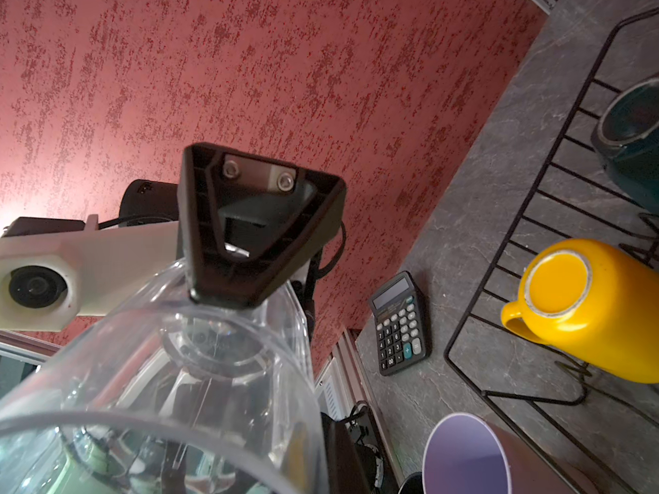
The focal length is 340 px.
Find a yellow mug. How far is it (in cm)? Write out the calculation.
Pixel: (598, 305)
Edges: (591, 363), (633, 258)
Size in the image = √((633 − 591)² + (363 − 258)²) = 113 px
True size ≈ 7.5 cm
Depth = focal length × true size / size in the image = 340 × 7.5 / 113 = 22.6 cm
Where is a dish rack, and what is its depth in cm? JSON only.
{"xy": [553, 211], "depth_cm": 42.5}
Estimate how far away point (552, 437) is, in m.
0.34
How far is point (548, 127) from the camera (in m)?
0.48
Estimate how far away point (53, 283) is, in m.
0.15
